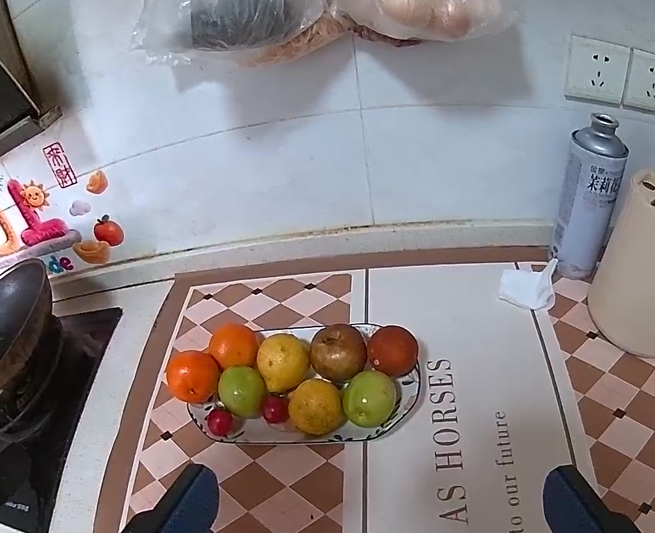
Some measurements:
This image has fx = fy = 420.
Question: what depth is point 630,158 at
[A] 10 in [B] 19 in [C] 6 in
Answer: [B] 19 in

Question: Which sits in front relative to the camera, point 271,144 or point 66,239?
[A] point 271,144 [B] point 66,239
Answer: [A] point 271,144

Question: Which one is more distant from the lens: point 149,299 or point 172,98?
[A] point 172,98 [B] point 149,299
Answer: [B] point 149,299

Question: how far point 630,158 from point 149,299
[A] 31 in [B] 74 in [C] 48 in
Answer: [A] 31 in

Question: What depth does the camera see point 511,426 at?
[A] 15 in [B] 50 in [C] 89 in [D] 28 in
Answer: [A] 15 in

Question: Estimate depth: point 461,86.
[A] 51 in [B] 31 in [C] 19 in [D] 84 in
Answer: [C] 19 in

